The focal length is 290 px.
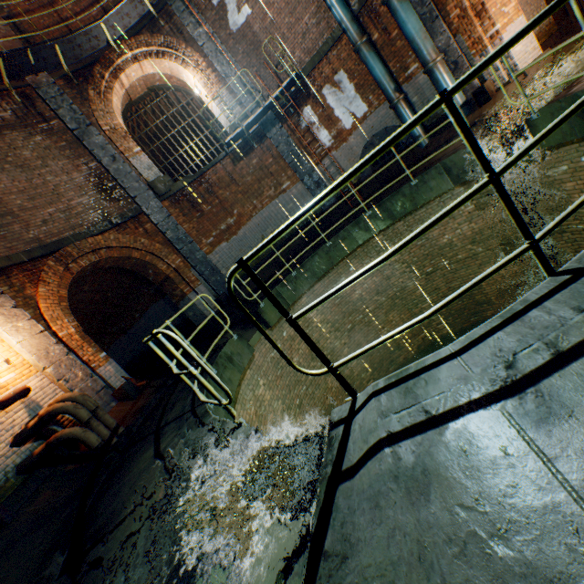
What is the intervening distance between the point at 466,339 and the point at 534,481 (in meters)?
0.87

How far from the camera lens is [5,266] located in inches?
279

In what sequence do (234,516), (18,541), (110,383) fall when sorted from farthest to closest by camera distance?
1. (110,383)
2. (18,541)
3. (234,516)

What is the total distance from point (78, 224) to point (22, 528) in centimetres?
786

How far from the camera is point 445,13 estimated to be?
7840 millimetres

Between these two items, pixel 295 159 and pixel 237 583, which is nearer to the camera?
pixel 237 583

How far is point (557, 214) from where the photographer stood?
6.33m

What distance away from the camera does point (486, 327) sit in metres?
1.74

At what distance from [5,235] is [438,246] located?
464 inches

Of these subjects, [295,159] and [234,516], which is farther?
[295,159]

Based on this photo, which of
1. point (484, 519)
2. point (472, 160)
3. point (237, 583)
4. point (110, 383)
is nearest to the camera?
point (484, 519)

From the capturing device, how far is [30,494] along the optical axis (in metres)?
4.85

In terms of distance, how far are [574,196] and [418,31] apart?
6.14 m

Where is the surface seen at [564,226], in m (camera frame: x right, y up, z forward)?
(5.95, 1.43, 6.38)

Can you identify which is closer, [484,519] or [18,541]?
[484,519]

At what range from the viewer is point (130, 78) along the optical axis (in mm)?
11000

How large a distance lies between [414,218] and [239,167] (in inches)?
275

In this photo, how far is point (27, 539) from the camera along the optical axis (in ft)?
12.5

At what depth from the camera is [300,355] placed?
8664 millimetres

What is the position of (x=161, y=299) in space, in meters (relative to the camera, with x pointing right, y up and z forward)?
(-5.55, -0.33, 12.37)

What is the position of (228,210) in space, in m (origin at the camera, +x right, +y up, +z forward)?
(-2.52, 3.24, 11.60)

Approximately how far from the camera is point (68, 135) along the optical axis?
9.66 m

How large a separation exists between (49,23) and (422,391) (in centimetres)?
1531
